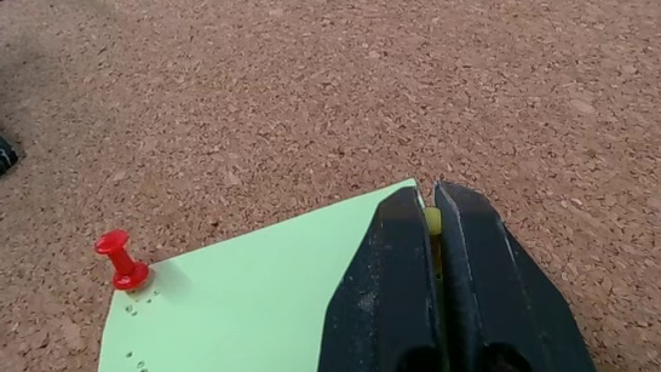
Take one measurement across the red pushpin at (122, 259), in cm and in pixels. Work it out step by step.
Real size ≈ 1.4 cm
Opposite edges: (108, 231), (137, 288)
Apparent size = √((137 − 108)² + (288 − 231)²) = 64 px
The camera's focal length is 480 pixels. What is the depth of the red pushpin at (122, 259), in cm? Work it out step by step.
Distance from the camera = focal length × real size / apparent size = 480 × 1.4 / 64 = 10.5 cm
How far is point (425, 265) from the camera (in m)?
0.07
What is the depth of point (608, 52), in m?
0.14
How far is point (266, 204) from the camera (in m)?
0.12
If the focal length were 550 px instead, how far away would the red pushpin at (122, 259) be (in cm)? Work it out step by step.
Distance from the camera = focal length × real size / apparent size = 550 × 1.4 / 64 = 12.0 cm
